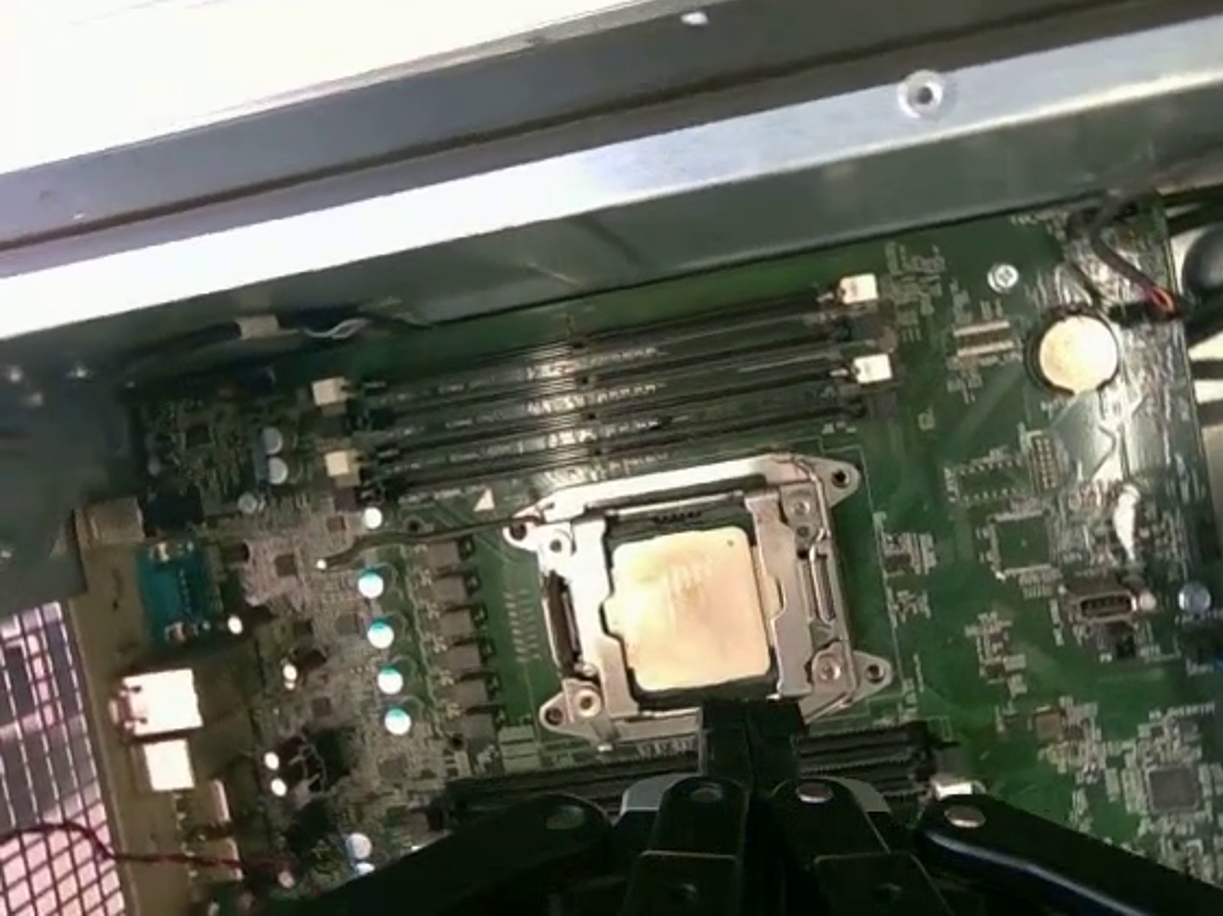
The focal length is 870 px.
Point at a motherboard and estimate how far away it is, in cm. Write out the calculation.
Location: (451, 566)
Opposite edges: (117, 691), (1207, 536)
Span in pixels = sqrt((1207 - 117)^2 + (691 - 536)^2) = 1101 px
Actual span ≈ 30.3 cm
Depth = focal length * actual span / span in pixels = 870 * 30.3 / 1101 = 23.9 cm
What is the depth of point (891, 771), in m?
0.242
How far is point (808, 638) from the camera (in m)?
0.240
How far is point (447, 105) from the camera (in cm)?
9.5
